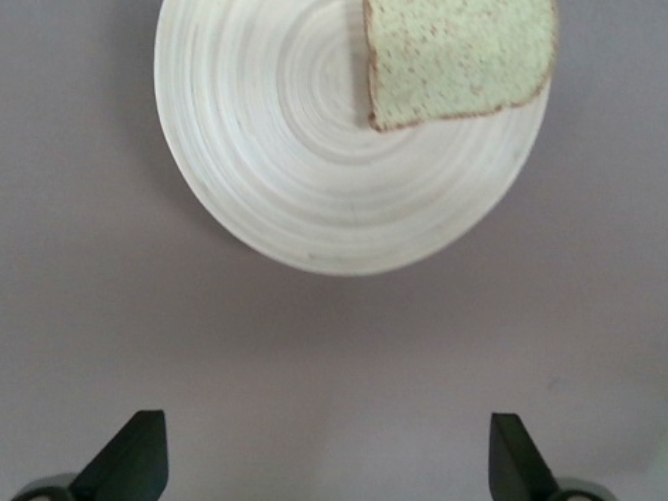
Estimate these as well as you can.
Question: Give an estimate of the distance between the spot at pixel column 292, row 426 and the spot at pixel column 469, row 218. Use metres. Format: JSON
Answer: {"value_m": 0.279}

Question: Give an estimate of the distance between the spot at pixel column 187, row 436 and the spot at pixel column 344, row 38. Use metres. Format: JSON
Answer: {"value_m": 0.391}

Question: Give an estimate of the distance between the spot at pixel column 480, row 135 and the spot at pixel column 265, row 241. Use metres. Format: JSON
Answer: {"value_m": 0.201}

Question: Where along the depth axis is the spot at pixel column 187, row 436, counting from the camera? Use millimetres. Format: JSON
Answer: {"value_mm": 537}

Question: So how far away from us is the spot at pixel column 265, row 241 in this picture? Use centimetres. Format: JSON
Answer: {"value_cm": 43.9}

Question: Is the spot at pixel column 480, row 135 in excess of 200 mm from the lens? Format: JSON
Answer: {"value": true}

